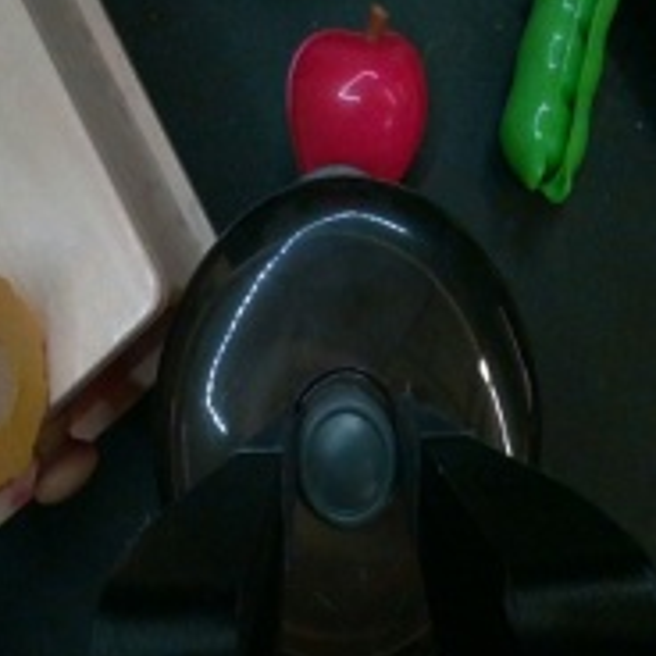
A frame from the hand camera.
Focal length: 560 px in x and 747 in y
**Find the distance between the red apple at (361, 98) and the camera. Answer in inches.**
7.8 in from the camera.

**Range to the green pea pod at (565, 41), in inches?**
It's 8.2 in away.

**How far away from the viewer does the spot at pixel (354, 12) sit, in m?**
I'd estimate 0.244 m.

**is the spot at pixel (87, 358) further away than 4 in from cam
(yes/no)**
yes

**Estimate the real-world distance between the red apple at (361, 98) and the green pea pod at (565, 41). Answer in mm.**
About 78 mm.

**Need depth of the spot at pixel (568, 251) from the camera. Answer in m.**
I'd estimate 0.245 m.

